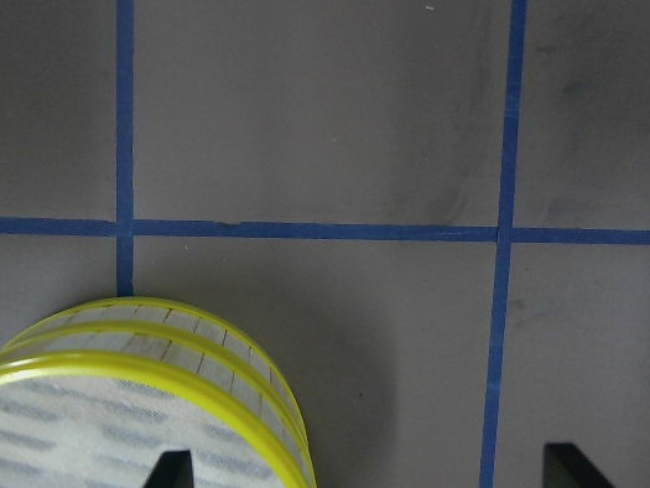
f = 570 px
Compute the depth of point (32, 242) in camera coordinates. (in m) Return JSON.
Answer: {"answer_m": 0.350}
Estimate the real-world distance between point (219, 284) and point (644, 143). (in m) Return JSON.
Answer: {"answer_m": 0.295}
How much distance lies between point (32, 242) and point (400, 294), point to point, in m? Return JSON.
Answer: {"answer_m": 0.232}
I'd like the distance from the camera to point (35, 309). (in m) Return JSON.
Answer: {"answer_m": 0.355}
Depth of point (644, 143) from the viewer, in m? Return JSON.
Answer: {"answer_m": 0.380}
Depth to point (10, 84), please. (in m) Return JSON.
Answer: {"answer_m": 0.339}
please estimate depth for point (400, 294)
(in m) Return JSON.
Answer: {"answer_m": 0.376}
